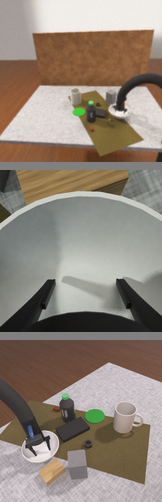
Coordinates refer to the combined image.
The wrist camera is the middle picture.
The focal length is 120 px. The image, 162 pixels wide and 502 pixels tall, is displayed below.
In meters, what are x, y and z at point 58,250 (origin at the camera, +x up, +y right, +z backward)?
(0.000, -0.020, -0.105)

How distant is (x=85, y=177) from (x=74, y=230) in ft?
0.134

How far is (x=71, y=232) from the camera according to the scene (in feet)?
0.318

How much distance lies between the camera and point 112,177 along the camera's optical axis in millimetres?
87

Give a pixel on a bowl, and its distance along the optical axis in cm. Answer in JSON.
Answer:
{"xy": [84, 260], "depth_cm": 10.8}

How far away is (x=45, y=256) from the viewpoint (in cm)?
10.4

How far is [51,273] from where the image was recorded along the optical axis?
0.110 m

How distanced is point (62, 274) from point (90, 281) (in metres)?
0.027

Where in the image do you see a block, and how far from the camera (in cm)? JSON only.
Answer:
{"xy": [69, 182], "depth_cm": 9.0}

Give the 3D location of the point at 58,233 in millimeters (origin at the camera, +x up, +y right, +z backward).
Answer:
(14, -18, -96)

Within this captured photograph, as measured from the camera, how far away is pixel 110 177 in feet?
0.287

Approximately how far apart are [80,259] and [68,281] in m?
0.023

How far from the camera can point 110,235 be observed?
0.306ft

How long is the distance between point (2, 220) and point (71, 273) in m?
0.091

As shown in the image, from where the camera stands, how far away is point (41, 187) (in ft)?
0.302

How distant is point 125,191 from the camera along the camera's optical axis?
0.371 feet
